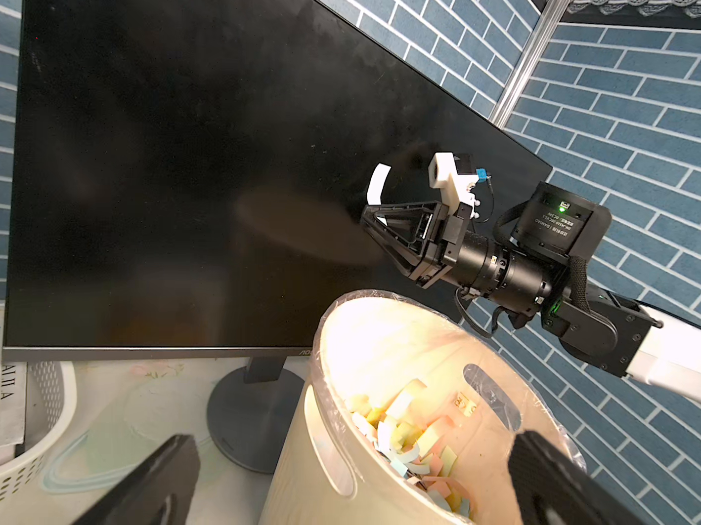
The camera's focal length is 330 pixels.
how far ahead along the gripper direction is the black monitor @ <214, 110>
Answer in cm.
About 23.6 cm.
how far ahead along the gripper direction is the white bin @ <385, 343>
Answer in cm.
About 26.7 cm.
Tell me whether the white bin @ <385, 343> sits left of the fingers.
No.
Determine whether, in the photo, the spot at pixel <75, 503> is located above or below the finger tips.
Below.
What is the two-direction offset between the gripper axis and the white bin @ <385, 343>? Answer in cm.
Right by 4.1 cm, down by 20.3 cm.
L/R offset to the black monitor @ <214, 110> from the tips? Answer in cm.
Left by 11.7 cm.
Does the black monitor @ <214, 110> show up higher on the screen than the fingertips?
Yes.
